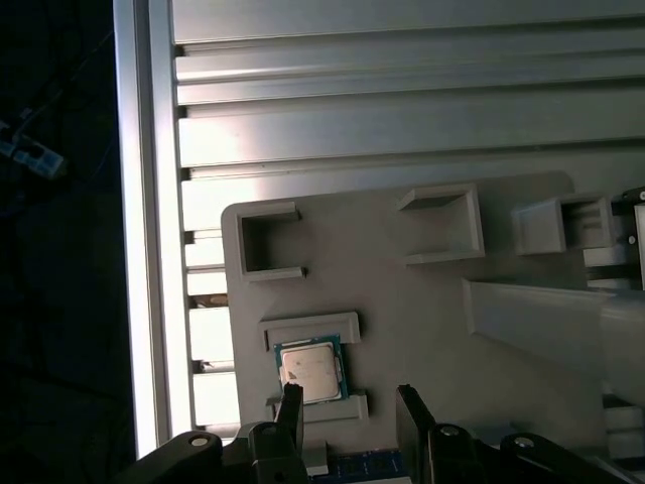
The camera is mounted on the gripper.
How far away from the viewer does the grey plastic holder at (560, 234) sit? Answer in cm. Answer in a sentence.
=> The camera is separated from the grey plastic holder at (560, 234) by 20.4 cm.
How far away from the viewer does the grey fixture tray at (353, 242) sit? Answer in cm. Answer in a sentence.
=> The camera is separated from the grey fixture tray at (353, 242) by 24.1 cm.
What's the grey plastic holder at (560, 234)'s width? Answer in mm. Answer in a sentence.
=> A gripper closing on the grey plastic holder at (560, 234) needs an opening of about 28 mm.
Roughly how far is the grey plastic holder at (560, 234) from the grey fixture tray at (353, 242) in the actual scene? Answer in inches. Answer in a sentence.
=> The vector from the grey plastic holder at (560, 234) to the grey fixture tray at (353, 242) has a length of 4.4 in.
